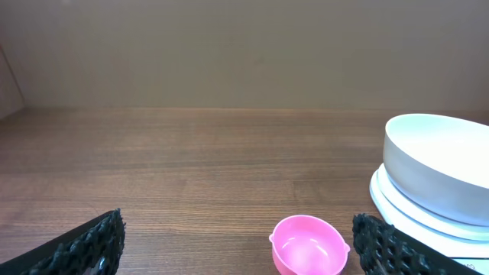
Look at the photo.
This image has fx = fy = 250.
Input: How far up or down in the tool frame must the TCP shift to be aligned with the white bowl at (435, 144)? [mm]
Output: 92mm down.
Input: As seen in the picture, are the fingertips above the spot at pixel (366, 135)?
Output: No.
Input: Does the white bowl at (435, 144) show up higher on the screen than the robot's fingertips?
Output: Yes.
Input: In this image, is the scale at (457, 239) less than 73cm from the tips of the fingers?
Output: Yes.
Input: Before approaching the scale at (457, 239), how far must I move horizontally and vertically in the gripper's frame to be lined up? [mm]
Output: 228mm to the right, then 141mm down.
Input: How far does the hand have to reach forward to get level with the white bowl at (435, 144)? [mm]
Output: 244mm.
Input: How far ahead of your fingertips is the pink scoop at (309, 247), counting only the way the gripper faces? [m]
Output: 0.118m.
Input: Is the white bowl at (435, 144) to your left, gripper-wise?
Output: No.
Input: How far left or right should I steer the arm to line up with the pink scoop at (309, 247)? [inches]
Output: 2.8in to the right.
